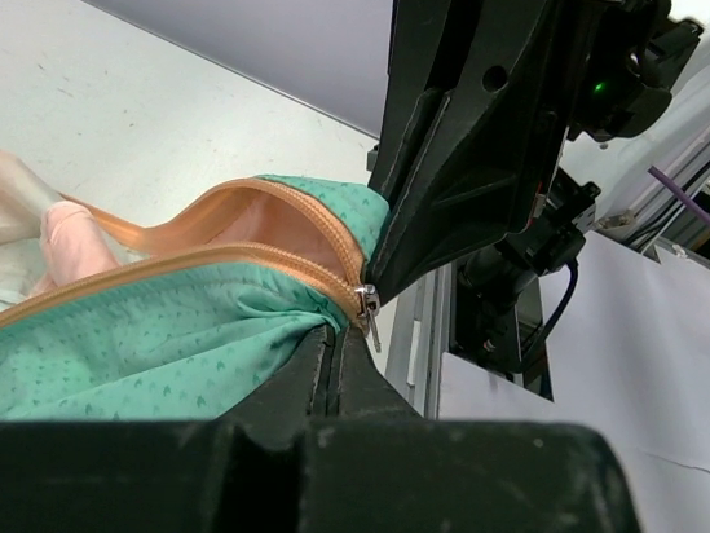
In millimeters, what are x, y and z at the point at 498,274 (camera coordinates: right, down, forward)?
(139, 8, 490)

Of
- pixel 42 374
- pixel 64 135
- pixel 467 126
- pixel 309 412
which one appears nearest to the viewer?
pixel 309 412

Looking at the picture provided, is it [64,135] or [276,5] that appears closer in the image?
[64,135]

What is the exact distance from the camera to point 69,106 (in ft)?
1.574

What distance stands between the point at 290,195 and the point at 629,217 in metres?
0.728

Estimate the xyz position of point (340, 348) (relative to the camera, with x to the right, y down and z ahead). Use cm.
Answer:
(-0.3, 2.0, 12.1)

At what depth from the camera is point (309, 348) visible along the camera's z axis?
12.1cm

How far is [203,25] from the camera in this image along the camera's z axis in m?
0.678

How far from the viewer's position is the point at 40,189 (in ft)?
1.136

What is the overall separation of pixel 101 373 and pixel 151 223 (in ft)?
0.852

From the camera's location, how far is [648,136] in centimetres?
41.1

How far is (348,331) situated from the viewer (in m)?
0.137

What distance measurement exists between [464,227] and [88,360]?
0.482 feet

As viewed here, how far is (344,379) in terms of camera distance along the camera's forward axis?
100 millimetres

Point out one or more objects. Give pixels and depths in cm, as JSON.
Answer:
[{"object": "zipper slider", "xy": [367, 304], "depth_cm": 15.2}]

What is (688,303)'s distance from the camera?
0.716 metres

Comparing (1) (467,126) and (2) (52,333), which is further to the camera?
(2) (52,333)

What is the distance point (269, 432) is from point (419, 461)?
4.5cm
